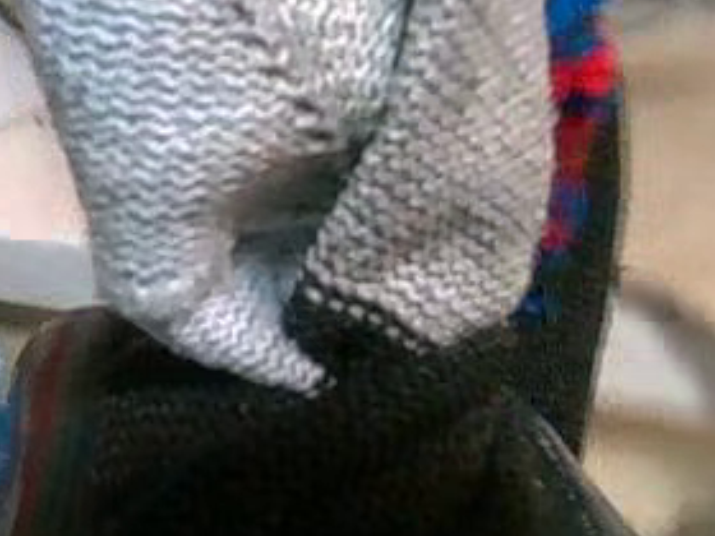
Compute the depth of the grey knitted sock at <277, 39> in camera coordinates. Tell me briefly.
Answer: Approximately 57 mm.
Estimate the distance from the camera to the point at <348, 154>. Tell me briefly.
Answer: 60 mm, roughly.
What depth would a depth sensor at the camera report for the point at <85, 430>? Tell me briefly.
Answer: Somewhere near 66 mm.
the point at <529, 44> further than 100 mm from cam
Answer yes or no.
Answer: No.
